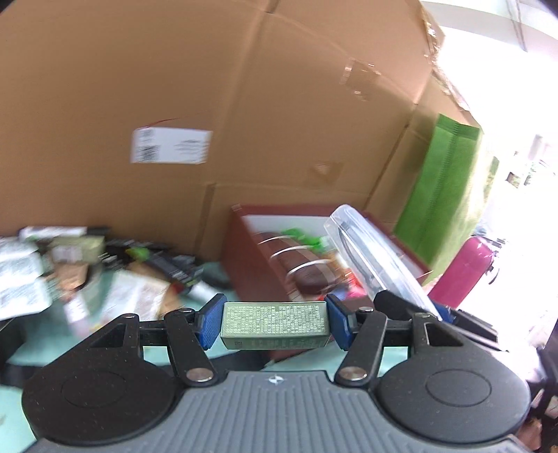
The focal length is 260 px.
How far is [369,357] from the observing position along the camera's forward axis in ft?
0.212

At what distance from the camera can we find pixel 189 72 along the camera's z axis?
20.5 centimetres

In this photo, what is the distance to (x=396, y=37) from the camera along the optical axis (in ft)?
0.863

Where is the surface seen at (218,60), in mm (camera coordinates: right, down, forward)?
(-56, -174, 209)

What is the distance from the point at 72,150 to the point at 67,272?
0.127 m

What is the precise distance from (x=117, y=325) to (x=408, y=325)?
0.366 feet

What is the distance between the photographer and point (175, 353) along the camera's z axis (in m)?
0.068

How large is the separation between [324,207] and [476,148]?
1.024ft

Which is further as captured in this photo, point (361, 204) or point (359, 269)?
point (361, 204)

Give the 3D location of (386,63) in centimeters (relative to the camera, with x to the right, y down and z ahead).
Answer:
(16.5, -25.6, 29.3)

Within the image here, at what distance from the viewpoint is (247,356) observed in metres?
0.271

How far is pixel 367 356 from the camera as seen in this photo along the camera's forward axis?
0.065 metres

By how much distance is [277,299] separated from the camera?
0.837ft

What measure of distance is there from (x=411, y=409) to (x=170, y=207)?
12.10 inches

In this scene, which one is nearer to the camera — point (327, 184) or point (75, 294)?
point (75, 294)

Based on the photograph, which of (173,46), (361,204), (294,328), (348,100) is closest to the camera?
(294,328)

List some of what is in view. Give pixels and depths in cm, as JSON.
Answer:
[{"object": "big cardboard box", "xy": [279, 105], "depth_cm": 27.5}, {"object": "small grey-green box", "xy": [276, 326], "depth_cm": 12.3}, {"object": "green bag", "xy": [443, 195], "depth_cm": 40.7}, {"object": "white shipping label", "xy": [171, 145], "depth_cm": 24.8}]

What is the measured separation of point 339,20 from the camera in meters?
0.221
